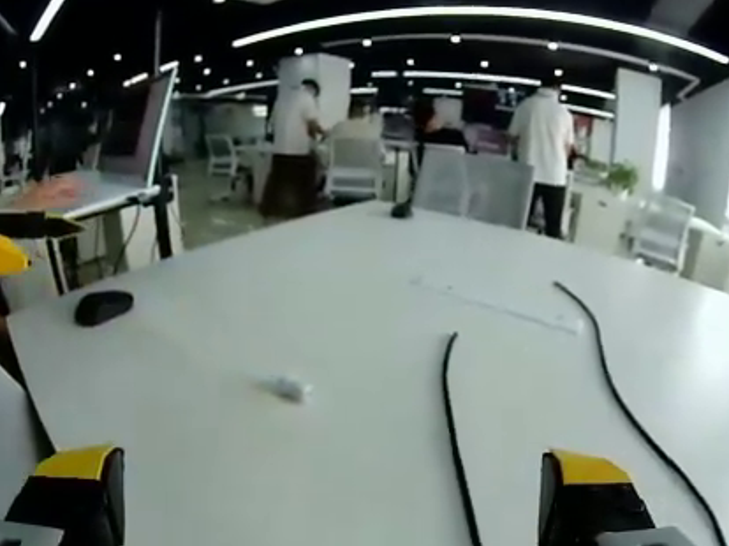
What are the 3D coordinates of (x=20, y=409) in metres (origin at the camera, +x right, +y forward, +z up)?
(-0.359, 0.249, -0.148)

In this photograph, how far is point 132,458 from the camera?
246 millimetres

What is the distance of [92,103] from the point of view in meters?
3.96

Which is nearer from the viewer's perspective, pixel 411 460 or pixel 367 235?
pixel 411 460

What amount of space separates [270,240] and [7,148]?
4.81 m

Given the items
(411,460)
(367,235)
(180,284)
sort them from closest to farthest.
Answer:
(411,460), (180,284), (367,235)

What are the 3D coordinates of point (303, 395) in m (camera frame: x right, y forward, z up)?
(-0.059, 0.360, -0.124)

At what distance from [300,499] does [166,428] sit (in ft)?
0.48

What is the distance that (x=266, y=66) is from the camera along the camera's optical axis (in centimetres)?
529.3

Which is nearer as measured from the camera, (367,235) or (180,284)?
(180,284)

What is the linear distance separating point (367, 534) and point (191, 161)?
588.9 cm

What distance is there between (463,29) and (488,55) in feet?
2.47

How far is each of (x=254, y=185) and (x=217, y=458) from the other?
4523 millimetres

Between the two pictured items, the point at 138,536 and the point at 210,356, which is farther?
the point at 210,356

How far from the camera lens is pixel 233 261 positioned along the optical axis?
69.7cm

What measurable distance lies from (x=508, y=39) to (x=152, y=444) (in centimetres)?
591.7

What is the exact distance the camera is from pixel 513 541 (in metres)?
0.21

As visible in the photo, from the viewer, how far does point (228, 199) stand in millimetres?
4717

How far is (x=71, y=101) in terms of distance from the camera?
3.75 meters

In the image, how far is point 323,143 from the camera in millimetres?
3736

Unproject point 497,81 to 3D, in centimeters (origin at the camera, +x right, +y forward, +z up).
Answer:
(222.7, 522.2, 304.9)

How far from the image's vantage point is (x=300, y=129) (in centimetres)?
363.2

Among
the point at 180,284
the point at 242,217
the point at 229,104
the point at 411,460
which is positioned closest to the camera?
the point at 411,460
